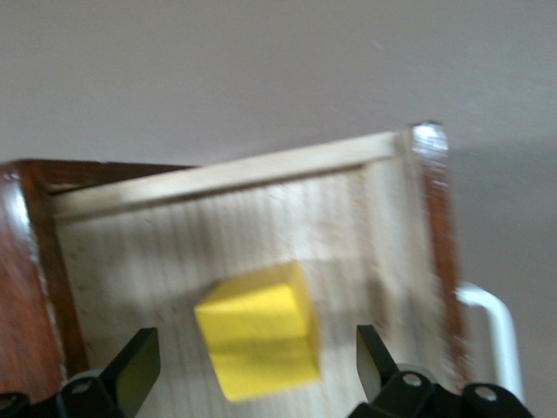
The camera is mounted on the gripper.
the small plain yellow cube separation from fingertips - 1.7 cm
